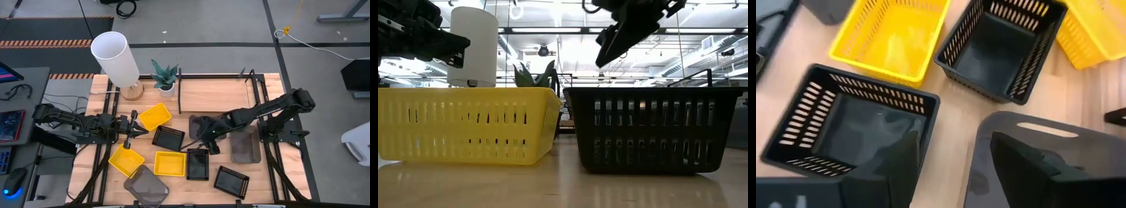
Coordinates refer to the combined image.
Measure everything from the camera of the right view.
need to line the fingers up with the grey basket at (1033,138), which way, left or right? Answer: Right
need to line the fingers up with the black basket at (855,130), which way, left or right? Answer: Left
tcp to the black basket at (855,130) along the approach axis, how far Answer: About 12.0 centimetres
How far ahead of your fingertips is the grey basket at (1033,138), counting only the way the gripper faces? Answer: About 11.5 centimetres
